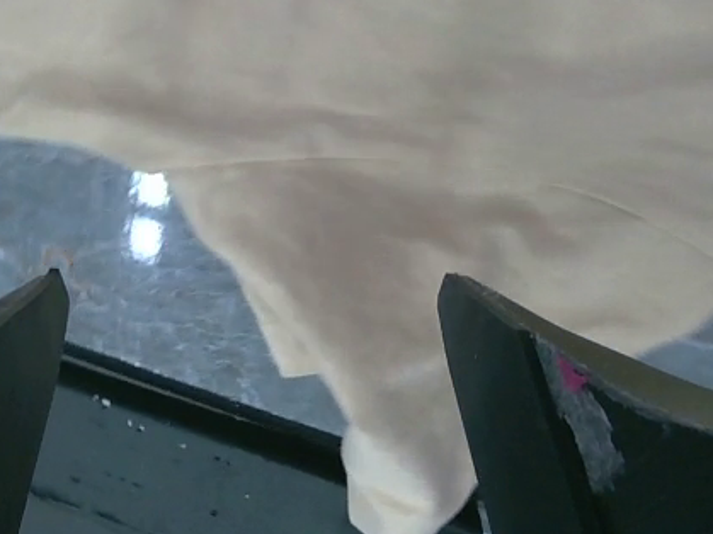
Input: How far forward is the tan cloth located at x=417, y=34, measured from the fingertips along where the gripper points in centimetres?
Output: 10.7 cm
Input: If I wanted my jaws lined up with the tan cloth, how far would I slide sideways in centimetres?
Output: 5.6 cm to the right
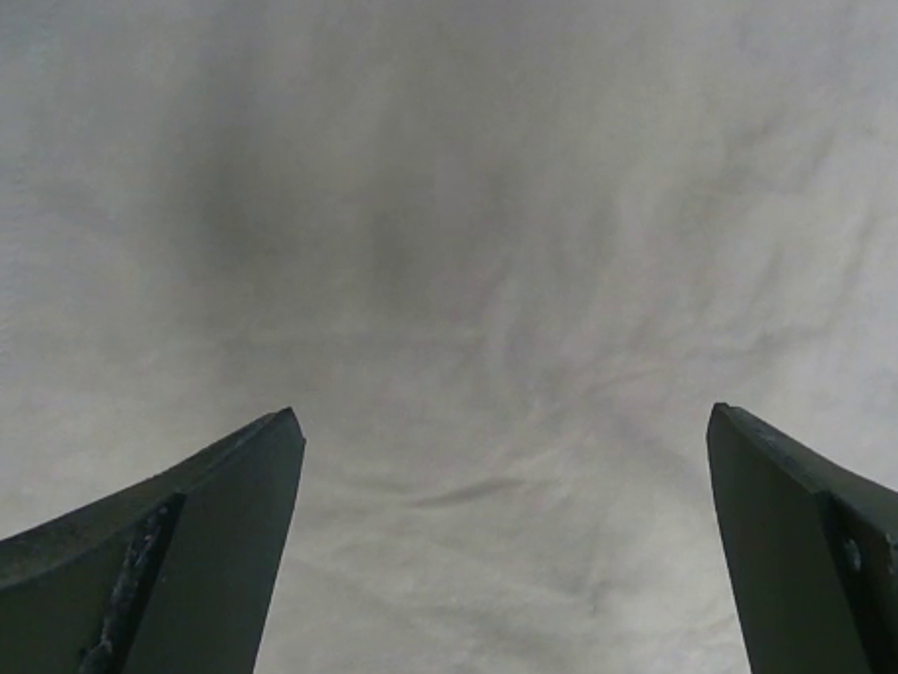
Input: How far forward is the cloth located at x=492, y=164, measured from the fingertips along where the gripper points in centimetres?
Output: 6.4 cm
